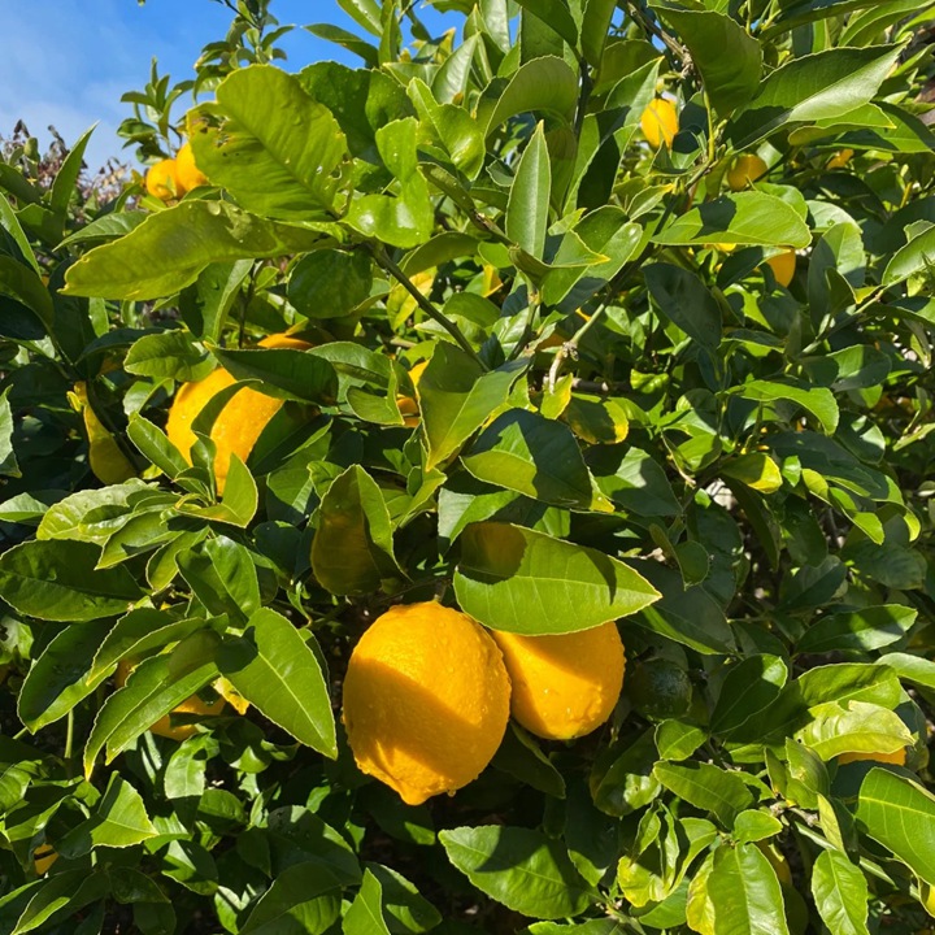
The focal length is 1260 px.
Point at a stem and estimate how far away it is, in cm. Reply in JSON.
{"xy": [423, 303], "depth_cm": 51.0}
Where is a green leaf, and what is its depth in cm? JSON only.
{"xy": [185, 251], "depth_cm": 44.3}
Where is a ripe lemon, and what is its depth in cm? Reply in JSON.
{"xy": [426, 700], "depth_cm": 49.8}
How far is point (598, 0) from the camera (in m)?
0.527
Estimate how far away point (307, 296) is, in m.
0.499
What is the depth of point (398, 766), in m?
0.515
